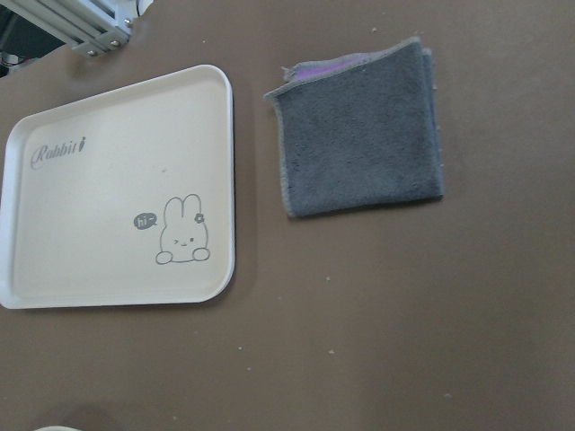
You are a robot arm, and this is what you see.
the point at (x=352, y=145) z distance from camera - 33.1 cm.
the point at (x=490, y=24) z distance from camera - 31.0 cm.
the point at (x=56, y=64) z distance from camera - 50.2 cm.
the point at (x=229, y=227) z distance from camera - 36.0 cm.
the point at (x=275, y=350) z distance from camera - 33.7 cm.
